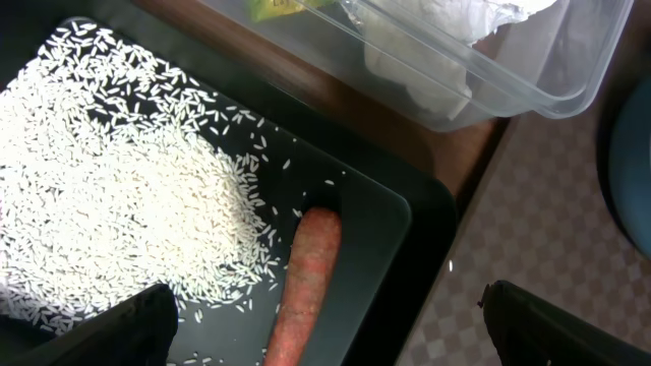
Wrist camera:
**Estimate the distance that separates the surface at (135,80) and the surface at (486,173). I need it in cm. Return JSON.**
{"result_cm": 24.1}

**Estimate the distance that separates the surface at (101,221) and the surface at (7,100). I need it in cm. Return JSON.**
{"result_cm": 8.4}

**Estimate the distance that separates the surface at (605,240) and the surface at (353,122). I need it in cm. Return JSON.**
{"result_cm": 22.0}

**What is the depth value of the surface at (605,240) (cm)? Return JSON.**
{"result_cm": 25.6}

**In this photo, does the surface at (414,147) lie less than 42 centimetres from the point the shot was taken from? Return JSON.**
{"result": true}

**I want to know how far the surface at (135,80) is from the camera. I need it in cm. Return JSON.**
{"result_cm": 19.7}

